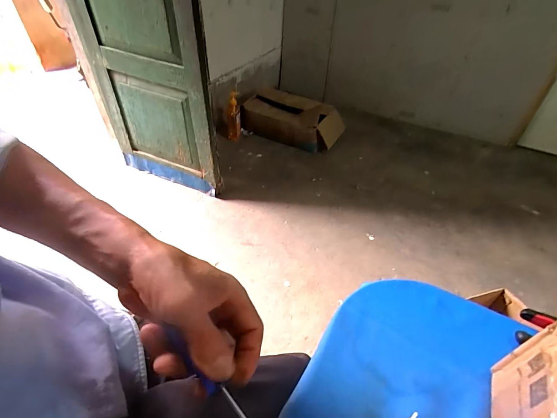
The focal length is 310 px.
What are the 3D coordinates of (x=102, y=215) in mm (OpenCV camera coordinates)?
(-155, 5, 278)

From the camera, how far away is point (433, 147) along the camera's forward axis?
179.3 cm

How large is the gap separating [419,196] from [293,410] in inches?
55.04

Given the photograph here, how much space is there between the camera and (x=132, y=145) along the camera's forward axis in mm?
1468

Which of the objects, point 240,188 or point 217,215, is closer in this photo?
point 217,215

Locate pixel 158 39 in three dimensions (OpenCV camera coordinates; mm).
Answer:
(-410, -580, 1076)

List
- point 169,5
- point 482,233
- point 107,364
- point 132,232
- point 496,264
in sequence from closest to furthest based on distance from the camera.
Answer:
1. point 132,232
2. point 107,364
3. point 169,5
4. point 496,264
5. point 482,233

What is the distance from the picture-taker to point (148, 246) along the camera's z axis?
0.26m

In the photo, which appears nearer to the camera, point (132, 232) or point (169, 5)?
point (132, 232)

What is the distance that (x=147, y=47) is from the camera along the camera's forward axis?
3.670 ft

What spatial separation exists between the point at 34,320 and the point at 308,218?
1.13m

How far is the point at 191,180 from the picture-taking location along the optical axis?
4.755 feet

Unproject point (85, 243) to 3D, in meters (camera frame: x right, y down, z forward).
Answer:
(-0.167, 0.030, 0.273)

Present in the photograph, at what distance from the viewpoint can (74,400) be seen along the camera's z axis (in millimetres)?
284

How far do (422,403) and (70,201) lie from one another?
370 millimetres

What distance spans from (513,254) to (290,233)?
0.88 m

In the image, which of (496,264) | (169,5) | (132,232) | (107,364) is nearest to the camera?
(132,232)

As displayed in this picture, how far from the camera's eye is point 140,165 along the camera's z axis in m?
1.51

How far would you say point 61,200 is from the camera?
284 millimetres

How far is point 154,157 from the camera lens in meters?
1.43

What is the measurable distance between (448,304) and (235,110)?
1612mm

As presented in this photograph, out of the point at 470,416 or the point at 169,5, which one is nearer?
the point at 470,416

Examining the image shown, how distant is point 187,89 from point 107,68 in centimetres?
38.0
